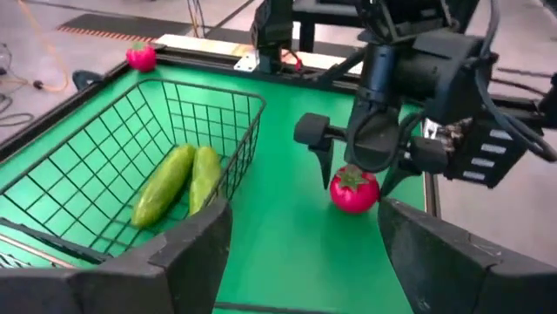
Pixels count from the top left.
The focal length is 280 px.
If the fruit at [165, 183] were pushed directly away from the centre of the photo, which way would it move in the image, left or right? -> left
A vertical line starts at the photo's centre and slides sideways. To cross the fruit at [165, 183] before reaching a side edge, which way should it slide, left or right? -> left
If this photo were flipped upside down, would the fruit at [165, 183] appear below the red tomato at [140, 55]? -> no
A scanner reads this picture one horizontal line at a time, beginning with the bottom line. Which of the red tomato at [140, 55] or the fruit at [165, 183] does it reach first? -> the fruit
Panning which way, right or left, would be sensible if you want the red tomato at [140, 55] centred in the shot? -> left
